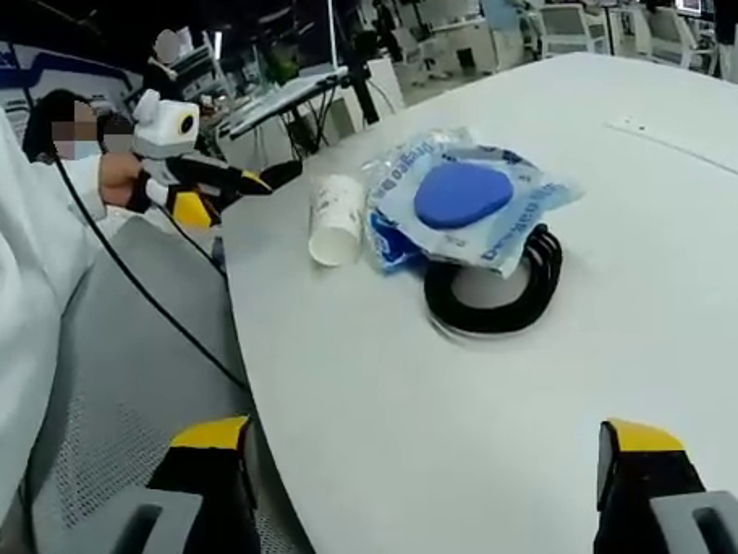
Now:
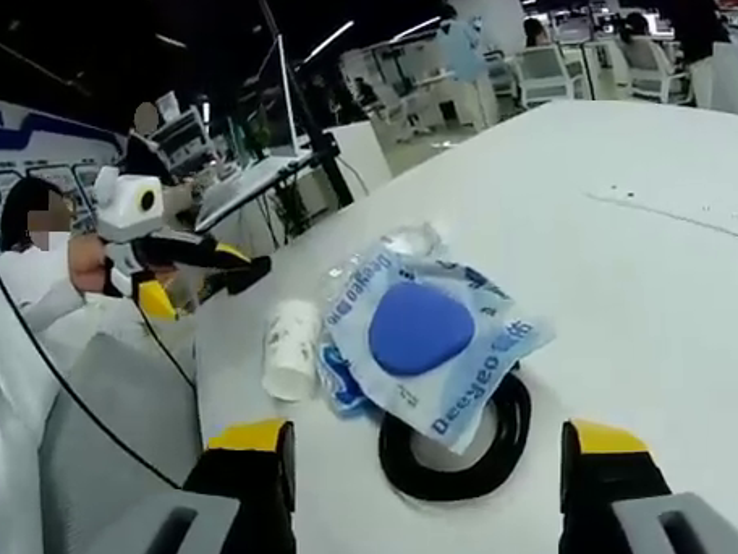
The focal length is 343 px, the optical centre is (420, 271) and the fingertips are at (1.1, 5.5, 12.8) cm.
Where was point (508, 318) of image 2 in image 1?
[543, 181]
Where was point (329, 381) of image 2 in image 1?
[375, 241]
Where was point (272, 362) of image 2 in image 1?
[321, 224]
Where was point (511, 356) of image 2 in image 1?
[547, 204]
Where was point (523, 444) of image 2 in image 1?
[552, 293]
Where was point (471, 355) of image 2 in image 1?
[512, 207]
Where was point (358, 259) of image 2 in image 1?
[402, 147]
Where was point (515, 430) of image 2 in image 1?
[545, 282]
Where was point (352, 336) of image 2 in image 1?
[396, 205]
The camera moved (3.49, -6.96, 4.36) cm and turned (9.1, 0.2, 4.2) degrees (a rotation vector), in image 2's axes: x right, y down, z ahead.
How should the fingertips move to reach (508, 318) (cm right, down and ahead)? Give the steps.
In image 1: (543, 181)
Lens distortion: too large to triangulate
Estimated depth ≈ 22.2 cm
Right of the camera ≈ 5.9 cm
Down from the camera ≈ 3.1 cm
From the fingertips = (right, down, depth) − fingertips = (5.9, 3.1, 22.2) − (1.1, 5.5, 12.8) = (4.8, -2.4, 9.4) cm
Between the fingers? no
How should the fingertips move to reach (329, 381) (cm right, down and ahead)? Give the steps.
In image 1: (375, 241)
Lens distortion: too large to triangulate
Estimated depth ≈ 28.3 cm
Right of the camera ≈ -8.0 cm
Down from the camera ≈ 9.7 cm
From the fingertips = (right, down, depth) − fingertips = (-8.0, 9.7, 28.3) − (1.1, 5.5, 12.8) = (-9.1, 4.2, 15.5) cm
Between the fingers? no
